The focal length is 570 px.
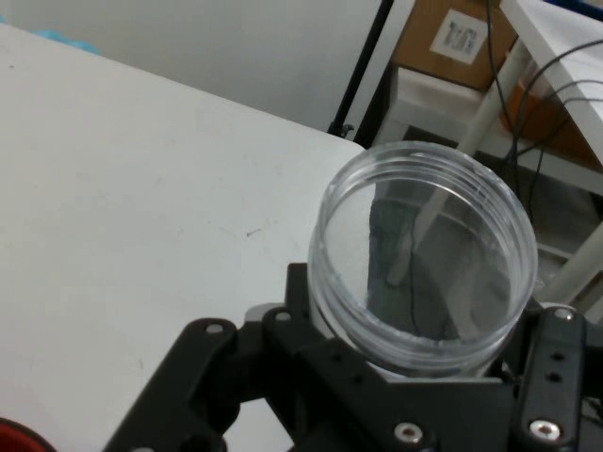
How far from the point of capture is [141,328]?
53.2cm

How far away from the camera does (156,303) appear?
1.825ft

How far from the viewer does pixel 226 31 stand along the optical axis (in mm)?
1169

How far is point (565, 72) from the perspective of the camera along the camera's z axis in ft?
2.709

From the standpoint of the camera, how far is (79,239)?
0.583 metres

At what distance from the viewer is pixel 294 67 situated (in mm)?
1222

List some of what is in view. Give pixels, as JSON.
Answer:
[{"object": "red bowl", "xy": [14, 439]}]

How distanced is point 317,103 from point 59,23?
559 millimetres

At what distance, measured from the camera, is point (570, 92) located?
799 millimetres

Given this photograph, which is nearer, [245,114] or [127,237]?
[127,237]

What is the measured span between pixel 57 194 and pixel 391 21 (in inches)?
30.63

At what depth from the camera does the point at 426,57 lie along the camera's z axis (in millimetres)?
1328

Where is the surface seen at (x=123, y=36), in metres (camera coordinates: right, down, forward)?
(-0.370, -0.393, 1.190)

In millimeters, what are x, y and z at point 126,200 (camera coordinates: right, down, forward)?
(-197, -28, 641)

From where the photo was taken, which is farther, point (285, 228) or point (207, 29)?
point (207, 29)

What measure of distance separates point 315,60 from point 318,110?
123 millimetres

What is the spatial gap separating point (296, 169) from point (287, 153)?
0.032 meters

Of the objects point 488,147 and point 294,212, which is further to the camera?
point 488,147
